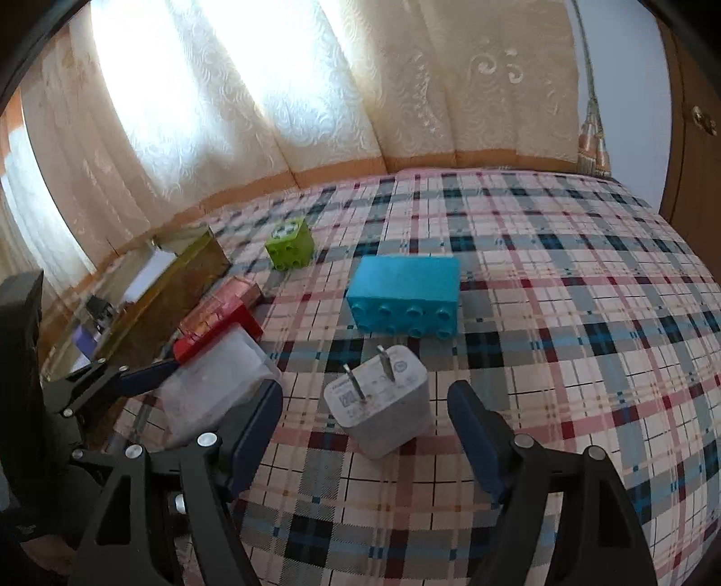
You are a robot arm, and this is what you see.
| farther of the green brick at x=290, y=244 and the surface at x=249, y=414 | the green brick at x=290, y=244 |
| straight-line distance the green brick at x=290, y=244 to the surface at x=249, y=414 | 17.4 cm |
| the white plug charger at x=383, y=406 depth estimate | 9.4 cm |
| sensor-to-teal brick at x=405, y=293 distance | 14.8 cm |
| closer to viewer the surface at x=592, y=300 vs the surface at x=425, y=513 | the surface at x=425, y=513 |
